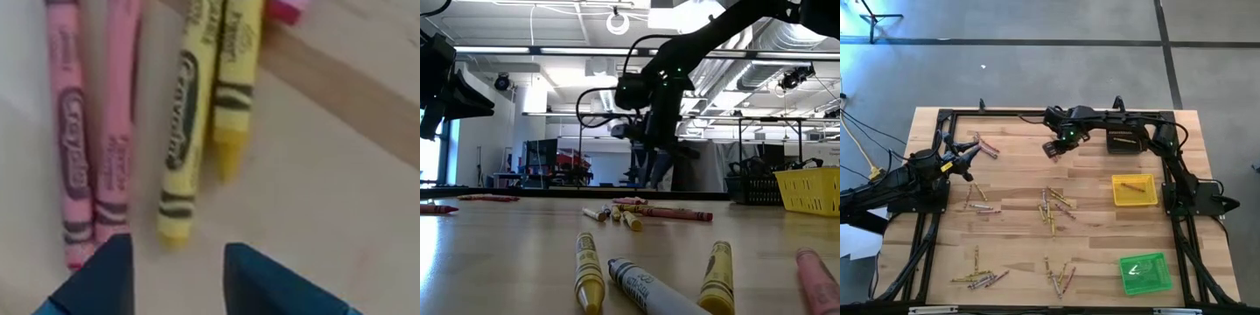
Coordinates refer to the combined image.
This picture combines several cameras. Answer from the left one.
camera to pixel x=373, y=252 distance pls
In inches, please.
5.5 in
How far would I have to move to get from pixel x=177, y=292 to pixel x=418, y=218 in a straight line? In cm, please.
6.5 cm
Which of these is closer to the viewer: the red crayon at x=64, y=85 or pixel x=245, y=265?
pixel x=245, y=265
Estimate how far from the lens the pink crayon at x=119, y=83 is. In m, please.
0.129 m
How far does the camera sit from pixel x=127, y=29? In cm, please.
12.7 cm
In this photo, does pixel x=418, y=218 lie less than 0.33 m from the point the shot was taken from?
yep
